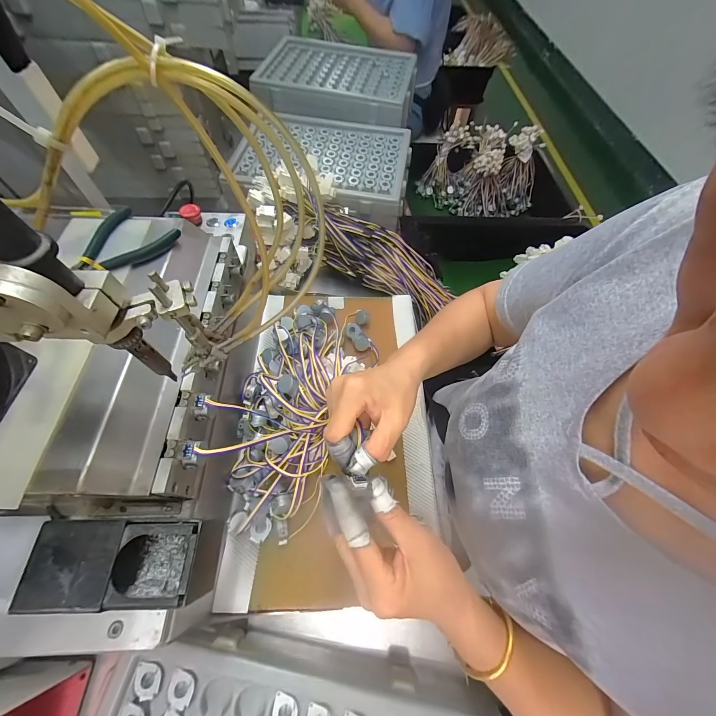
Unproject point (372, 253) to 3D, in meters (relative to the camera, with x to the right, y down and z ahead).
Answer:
(0.027, -0.198, 0.582)

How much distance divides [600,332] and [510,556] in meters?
0.17

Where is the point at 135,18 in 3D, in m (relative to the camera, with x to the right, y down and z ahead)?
(-0.358, -0.547, 0.492)

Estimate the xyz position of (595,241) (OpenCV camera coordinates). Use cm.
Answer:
(18.3, -8.9, 23.5)

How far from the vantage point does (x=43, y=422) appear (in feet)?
0.78

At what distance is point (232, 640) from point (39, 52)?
3.092ft

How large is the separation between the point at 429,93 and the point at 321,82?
644 millimetres

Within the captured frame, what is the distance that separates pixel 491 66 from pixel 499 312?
6.339 feet

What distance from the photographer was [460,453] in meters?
0.27

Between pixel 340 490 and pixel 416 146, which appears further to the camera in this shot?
pixel 416 146

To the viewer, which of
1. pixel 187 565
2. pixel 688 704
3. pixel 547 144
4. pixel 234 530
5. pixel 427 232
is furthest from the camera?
pixel 547 144

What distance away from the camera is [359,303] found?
57.3cm

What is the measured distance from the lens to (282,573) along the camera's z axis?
14.01 inches

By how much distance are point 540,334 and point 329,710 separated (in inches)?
16.20

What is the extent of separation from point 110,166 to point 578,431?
96.6 cm

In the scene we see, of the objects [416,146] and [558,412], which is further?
[416,146]

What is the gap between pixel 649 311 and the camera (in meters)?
0.19

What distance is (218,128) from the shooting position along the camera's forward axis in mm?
791

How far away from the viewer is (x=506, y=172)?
1.09m

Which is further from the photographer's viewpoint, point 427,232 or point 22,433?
point 427,232

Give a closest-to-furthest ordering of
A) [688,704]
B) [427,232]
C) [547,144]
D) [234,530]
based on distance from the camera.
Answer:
[688,704]
[234,530]
[427,232]
[547,144]

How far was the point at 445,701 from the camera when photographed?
0.31m

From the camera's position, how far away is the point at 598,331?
20.7cm
